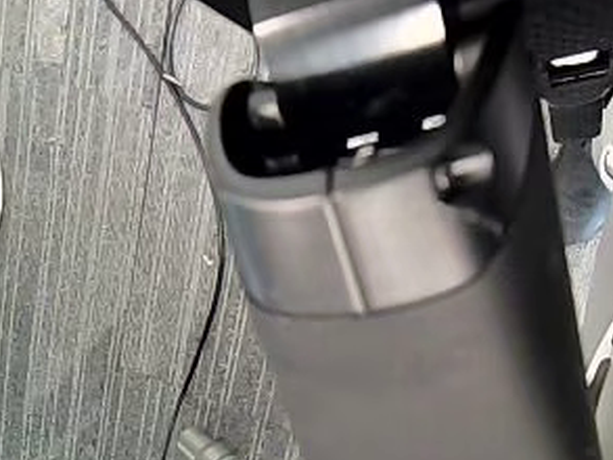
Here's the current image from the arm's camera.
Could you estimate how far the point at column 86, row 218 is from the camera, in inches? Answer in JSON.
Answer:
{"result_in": 30.0}
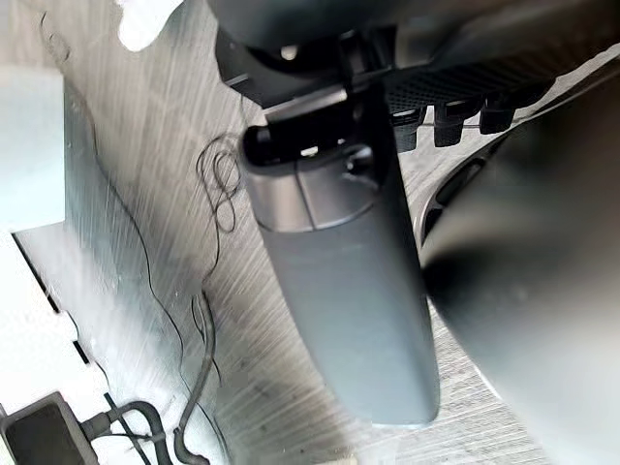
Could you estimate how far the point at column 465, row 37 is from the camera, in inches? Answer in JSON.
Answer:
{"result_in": 1.9}
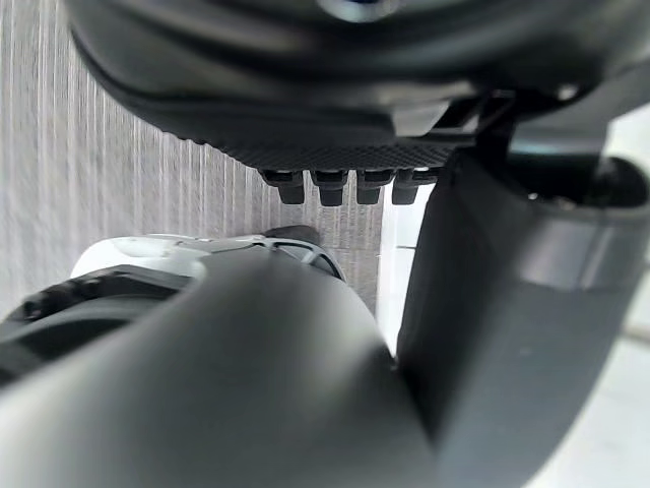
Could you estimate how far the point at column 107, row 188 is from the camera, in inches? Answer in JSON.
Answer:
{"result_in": 22.9}
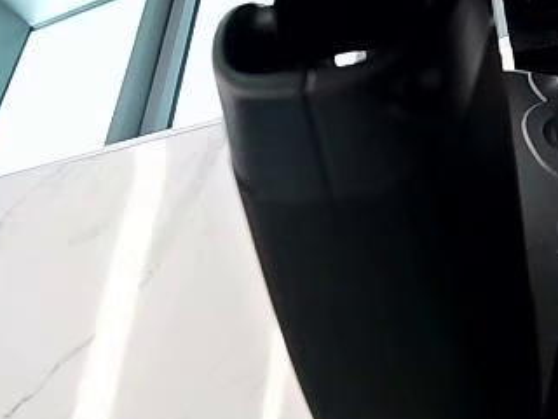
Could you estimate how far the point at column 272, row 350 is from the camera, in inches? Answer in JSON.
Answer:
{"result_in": 17.9}
